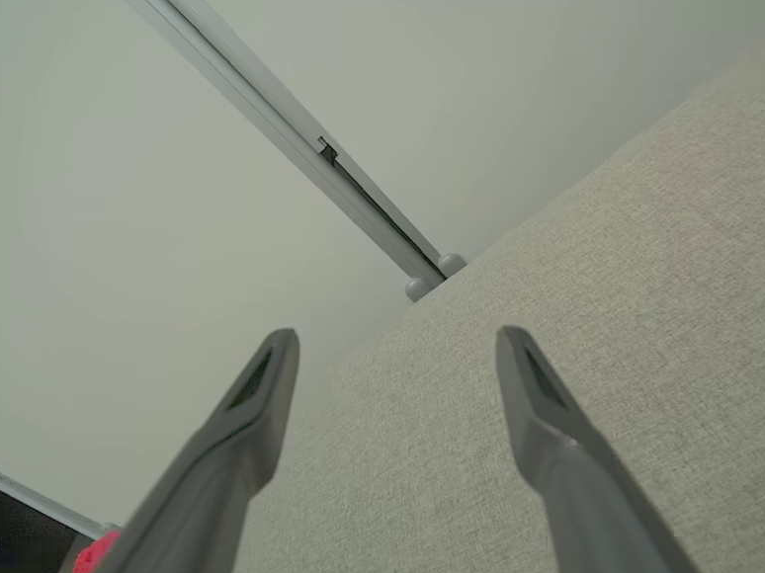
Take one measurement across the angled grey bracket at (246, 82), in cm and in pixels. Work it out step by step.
True span: about 6.8 cm
Endpoints: (228, 100), (264, 65)
Span in pixels = sqrt((264 - 228)^2 + (100 - 65)^2) = 50 px
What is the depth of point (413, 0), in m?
0.608
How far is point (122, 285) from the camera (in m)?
0.787
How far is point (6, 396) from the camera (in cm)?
88.6
